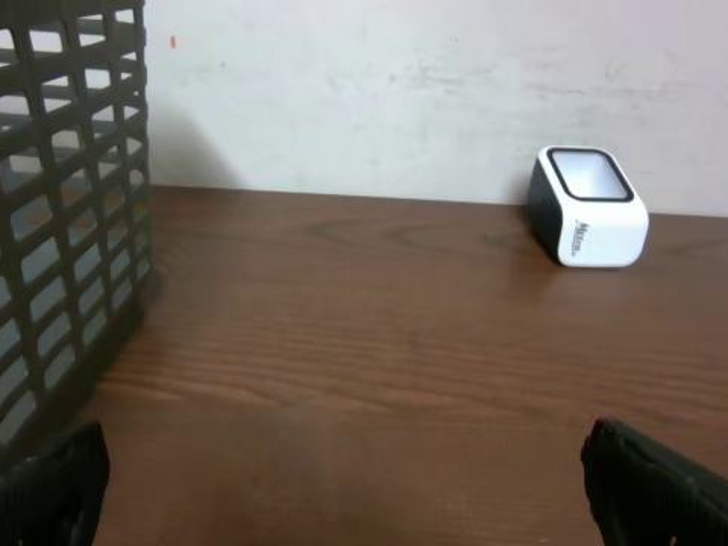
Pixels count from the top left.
Question: What's the distance to the spot at (505, 416) from the camera position? Give it in cm. Digits only.
Answer: 32.5

Question: Between the spot at (387, 376) and the spot at (634, 489), which is at greater depth?
Answer: spot at (387, 376)

Question: how far is the spot at (537, 463) from the spot at (495, 240) in real life
Give it in cm. Digits only.
Answer: 28.1

Question: Is the spot at (495, 240) farther from the camera than the spot at (85, 160)? Yes or no?
Answer: yes

